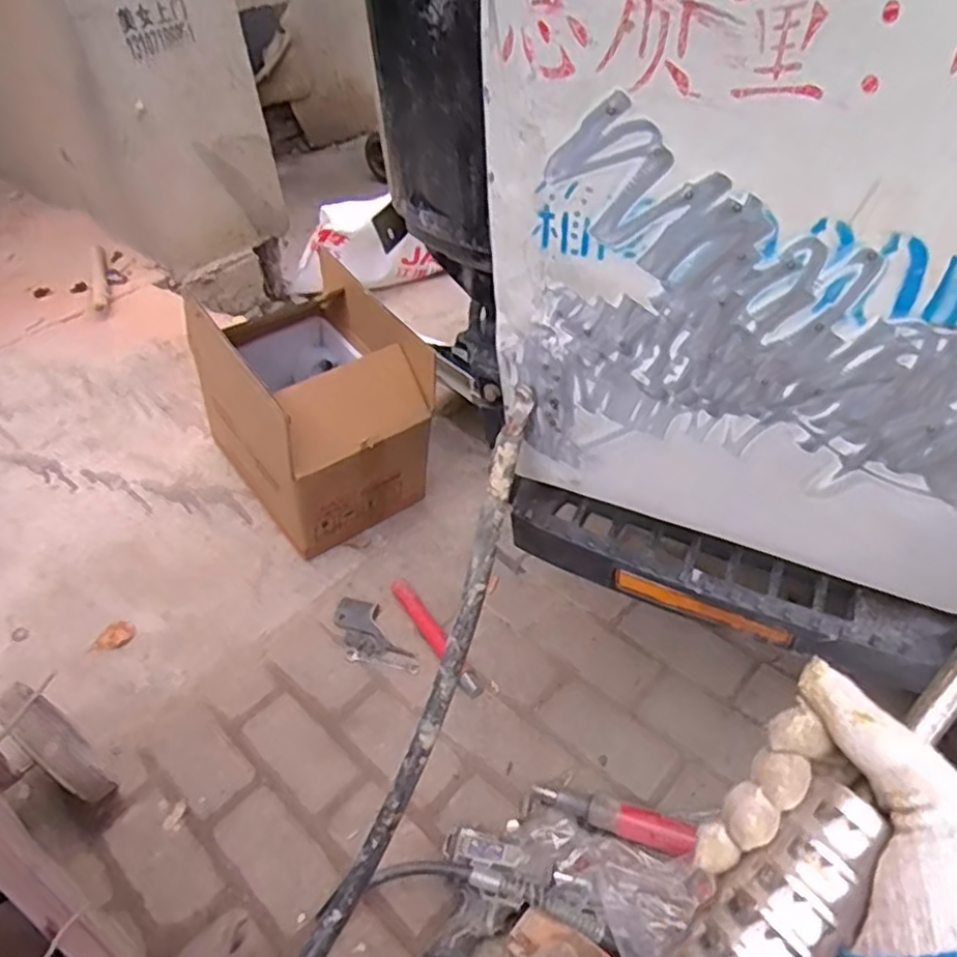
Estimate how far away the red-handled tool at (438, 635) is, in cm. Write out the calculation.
Edge pixels: (396, 581), (476, 696)
Actual span across the view ≈ 21.8 cm
Span in the image = √((476 − 396)² + (696 − 581)²) = 140 px
Focal length ≈ 710 px
Depth = focal length × actual span / span in the image = 710 × 21.8 / 140 = 110.6 cm
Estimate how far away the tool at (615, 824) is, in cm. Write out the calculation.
Edge pixels: (532, 790), (696, 844)
Actual span across the view ≈ 21.1 cm
Span in the image = √((696 − 532)² + (844 − 790)²) = 173 px
Depth = focal length × actual span / span in the image = 710 × 21.1 / 173 = 86.6 cm
